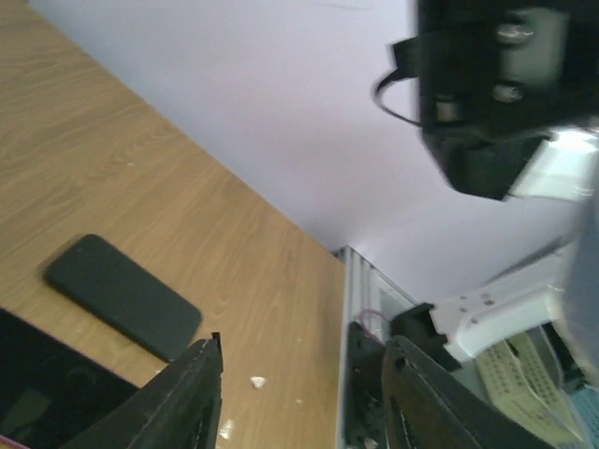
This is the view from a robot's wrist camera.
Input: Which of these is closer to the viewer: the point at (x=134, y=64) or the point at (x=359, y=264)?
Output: The point at (x=134, y=64).
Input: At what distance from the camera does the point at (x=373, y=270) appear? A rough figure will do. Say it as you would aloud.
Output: Seventy-eight centimetres.
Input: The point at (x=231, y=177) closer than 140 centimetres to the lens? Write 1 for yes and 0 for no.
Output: 1
